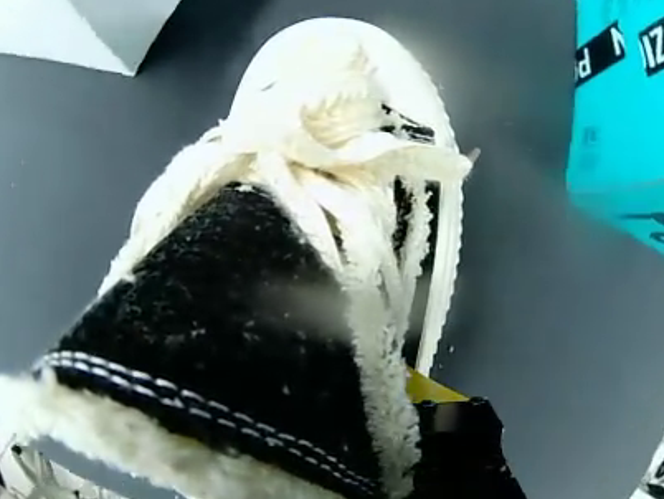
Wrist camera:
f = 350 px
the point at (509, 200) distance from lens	26.4 cm
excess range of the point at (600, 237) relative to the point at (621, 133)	7.7 cm
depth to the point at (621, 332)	28.2 cm
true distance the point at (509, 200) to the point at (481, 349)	12.9 cm
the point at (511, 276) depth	26.5 cm
